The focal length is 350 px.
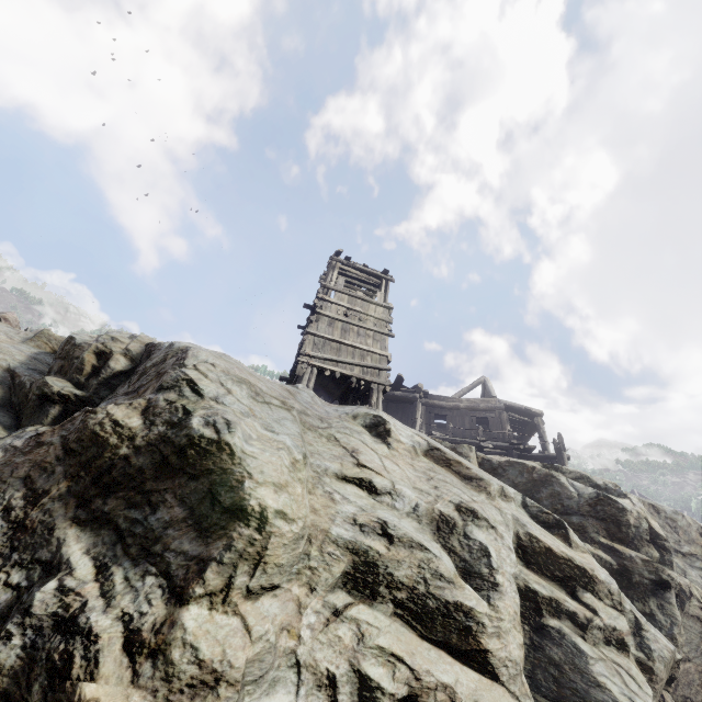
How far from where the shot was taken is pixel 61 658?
2.15 m

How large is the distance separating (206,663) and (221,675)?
0.11 metres

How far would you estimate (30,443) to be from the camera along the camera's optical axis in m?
3.42

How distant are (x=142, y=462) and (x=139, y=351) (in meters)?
2.59

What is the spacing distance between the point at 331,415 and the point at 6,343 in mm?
5400

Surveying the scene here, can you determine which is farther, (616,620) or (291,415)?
(616,620)

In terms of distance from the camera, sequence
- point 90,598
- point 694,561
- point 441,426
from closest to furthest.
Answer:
point 90,598, point 694,561, point 441,426

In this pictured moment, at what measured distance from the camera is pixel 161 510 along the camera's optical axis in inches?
110

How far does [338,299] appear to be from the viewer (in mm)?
15242

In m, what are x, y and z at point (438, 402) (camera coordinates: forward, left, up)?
(21.86, -5.43, -3.18)

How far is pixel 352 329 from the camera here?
1495cm

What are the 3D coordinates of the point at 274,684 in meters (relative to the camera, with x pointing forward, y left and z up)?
(2.52, 0.55, -2.40)

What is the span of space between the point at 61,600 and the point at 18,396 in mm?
3651

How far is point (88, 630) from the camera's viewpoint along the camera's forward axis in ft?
7.38

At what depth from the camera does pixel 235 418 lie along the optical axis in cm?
314

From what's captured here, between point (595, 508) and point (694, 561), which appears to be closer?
point (595, 508)

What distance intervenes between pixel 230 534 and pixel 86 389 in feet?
11.2

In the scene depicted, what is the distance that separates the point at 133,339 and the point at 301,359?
27.2ft

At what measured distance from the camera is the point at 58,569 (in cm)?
261

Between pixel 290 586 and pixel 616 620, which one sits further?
pixel 616 620

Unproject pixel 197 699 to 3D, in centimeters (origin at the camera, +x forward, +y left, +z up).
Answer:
(209, 91, -207)

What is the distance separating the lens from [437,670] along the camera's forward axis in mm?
3203

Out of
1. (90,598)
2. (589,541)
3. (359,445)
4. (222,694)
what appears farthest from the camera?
(589,541)
